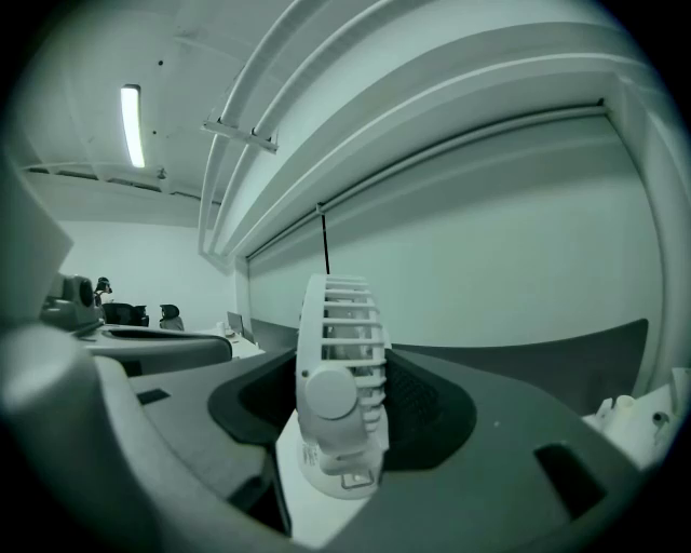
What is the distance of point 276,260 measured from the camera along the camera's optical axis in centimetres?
157.5

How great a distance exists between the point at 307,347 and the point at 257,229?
1.65 metres

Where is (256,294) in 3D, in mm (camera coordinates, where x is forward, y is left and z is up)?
(1990, 1171, -300)

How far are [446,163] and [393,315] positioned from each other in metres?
0.74

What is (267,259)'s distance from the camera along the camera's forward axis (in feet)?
5.72

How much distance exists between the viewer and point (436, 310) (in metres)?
0.61

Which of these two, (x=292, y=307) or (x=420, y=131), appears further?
(x=292, y=307)

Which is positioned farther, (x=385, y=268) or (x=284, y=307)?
(x=284, y=307)

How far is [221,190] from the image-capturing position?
98.88 inches

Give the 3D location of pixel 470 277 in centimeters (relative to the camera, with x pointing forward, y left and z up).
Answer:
(52.7, -47.4, -2.0)

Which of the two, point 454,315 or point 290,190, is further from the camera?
point 290,190

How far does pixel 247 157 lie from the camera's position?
0.78m

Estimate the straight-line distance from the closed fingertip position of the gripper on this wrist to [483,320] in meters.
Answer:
0.66

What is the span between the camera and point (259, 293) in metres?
1.90

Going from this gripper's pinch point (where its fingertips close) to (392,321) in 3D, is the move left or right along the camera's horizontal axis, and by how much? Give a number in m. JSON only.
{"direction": "right", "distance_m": 0.236}

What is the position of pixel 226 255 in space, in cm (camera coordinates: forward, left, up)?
(259.5, 217.7, 29.8)

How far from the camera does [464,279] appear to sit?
54.0 cm

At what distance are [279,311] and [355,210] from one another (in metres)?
1.22

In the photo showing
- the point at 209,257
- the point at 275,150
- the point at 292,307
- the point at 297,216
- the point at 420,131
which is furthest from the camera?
the point at 209,257

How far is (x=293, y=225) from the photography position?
1351mm

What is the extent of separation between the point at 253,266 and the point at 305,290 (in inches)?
51.54

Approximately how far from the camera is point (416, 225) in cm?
67.6

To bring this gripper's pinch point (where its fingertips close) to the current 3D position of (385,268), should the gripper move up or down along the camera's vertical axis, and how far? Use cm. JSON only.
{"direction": "up", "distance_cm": 6.9}

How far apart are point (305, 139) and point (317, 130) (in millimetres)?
102

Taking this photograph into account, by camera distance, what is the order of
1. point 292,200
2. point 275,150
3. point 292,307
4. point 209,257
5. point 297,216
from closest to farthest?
1. point 275,150
2. point 292,200
3. point 297,216
4. point 292,307
5. point 209,257

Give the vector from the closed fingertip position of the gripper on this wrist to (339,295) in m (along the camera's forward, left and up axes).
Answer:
(-0.006, -0.004, 0.038)

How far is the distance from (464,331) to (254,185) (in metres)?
1.80
